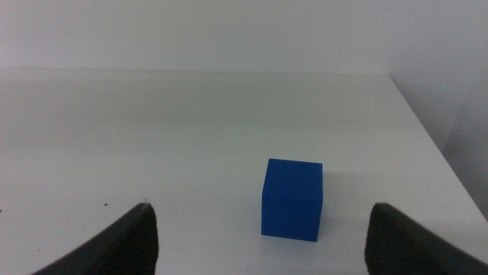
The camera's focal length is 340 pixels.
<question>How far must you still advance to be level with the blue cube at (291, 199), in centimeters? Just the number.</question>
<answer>14.3</answer>
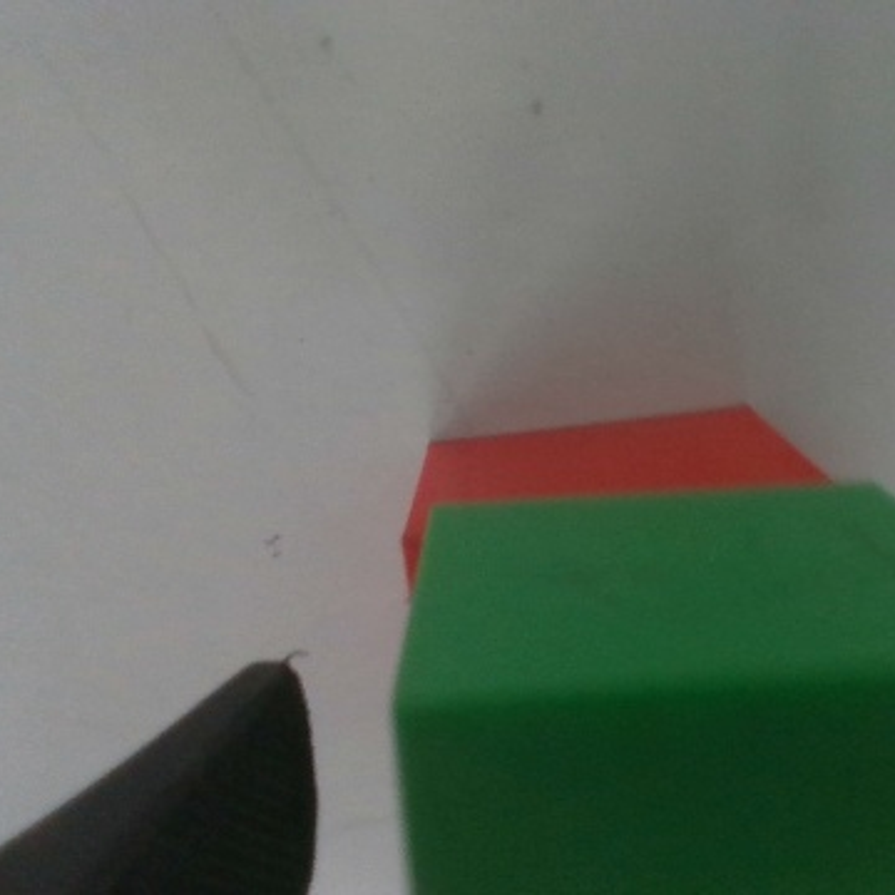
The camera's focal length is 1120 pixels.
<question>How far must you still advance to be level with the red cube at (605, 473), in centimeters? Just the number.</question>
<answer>5.1</answer>
